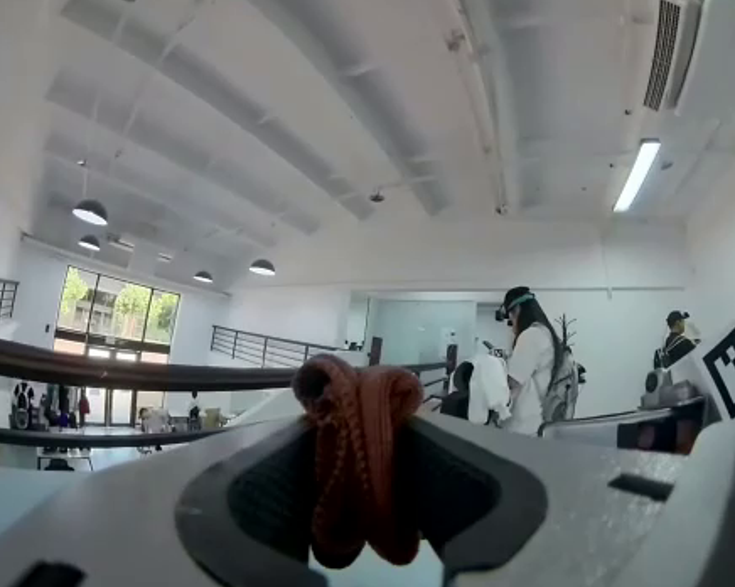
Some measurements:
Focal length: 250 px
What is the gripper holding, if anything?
A reddish-brown folded fabric item

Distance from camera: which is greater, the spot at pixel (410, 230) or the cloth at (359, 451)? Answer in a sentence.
When the spot at pixel (410, 230) and the cloth at (359, 451) are compared by camera distance, the farther is the spot at pixel (410, 230).

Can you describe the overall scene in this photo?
This is a bright indoor space with white walls, a high white ceiling and tall windows on the left. Clothes hang near the entrance, and a person with long dark hair and a black cap stands on the right. The gripper is in the foreground with a reddish-brown, soft-looking item between its jaws.

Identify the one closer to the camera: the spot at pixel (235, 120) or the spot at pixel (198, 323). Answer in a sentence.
Between the spot at pixel (235, 120) and the spot at pixel (198, 323), the one that comes first in depth is the spot at pixel (235, 120).

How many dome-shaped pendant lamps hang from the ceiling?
Four

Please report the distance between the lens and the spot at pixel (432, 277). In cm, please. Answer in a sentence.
In camera coordinates, the spot at pixel (432, 277) has a depth of 410cm.

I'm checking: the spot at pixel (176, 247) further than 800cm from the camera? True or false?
False.

